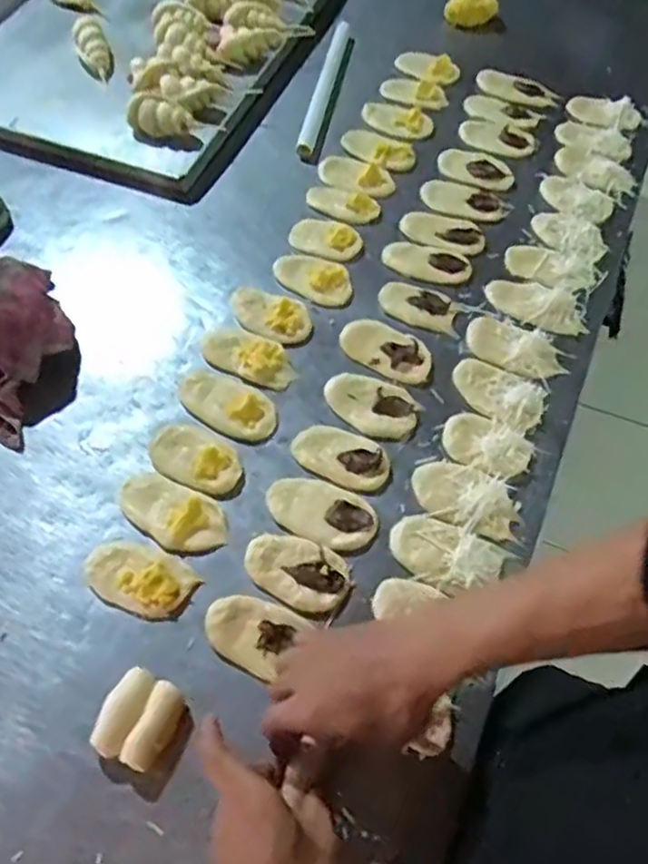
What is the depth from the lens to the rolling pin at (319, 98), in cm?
92.4
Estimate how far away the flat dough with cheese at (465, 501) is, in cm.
60.1
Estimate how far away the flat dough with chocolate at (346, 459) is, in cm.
62.3
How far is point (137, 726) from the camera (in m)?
0.487
